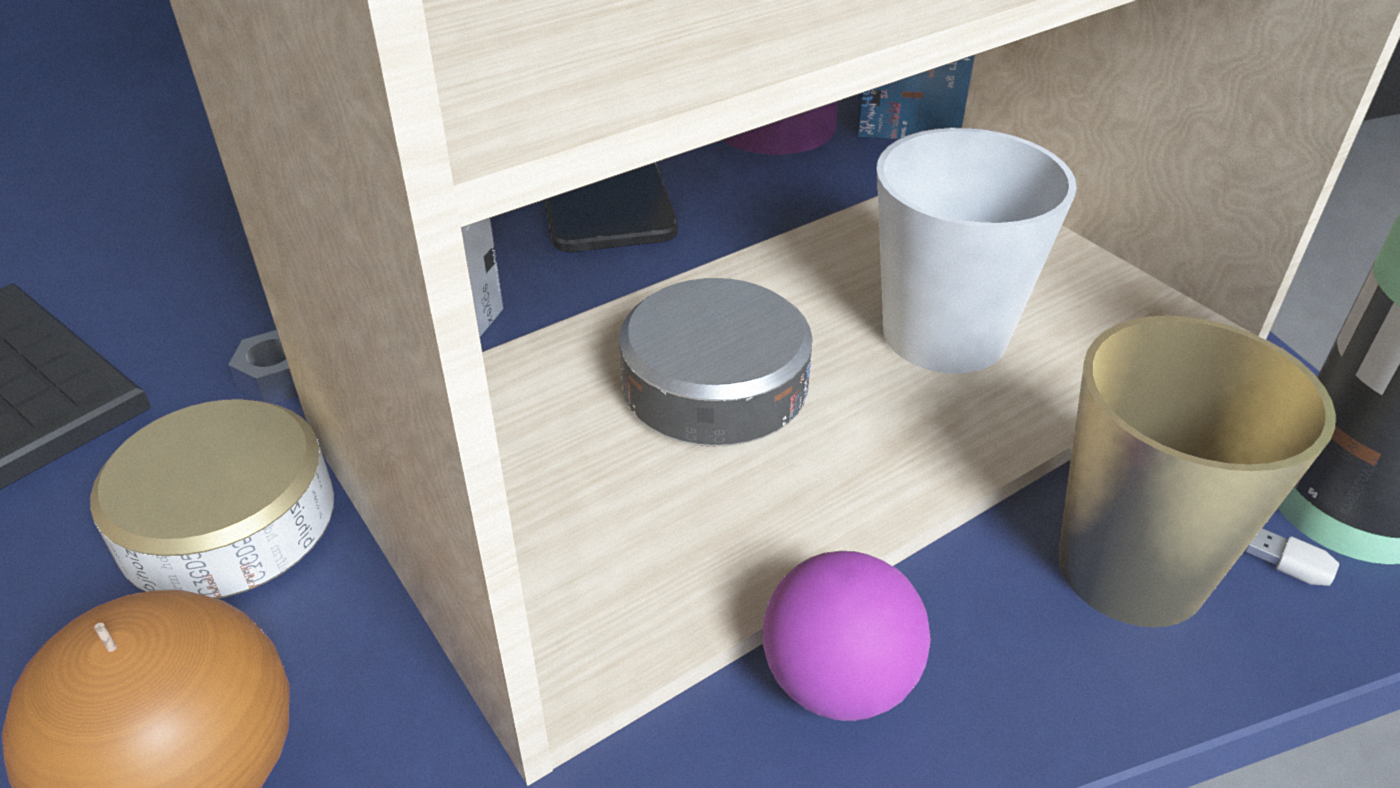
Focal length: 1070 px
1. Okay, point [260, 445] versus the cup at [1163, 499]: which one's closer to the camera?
the cup at [1163, 499]
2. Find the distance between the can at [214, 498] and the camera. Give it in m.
0.407 m
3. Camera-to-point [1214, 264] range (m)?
0.529 m
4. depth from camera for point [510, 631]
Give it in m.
0.305 m
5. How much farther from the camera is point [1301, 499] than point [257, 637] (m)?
0.099 m
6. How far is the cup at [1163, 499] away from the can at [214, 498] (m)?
0.340 m
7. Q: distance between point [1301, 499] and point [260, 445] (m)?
0.421 m
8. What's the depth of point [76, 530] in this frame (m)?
0.441 m
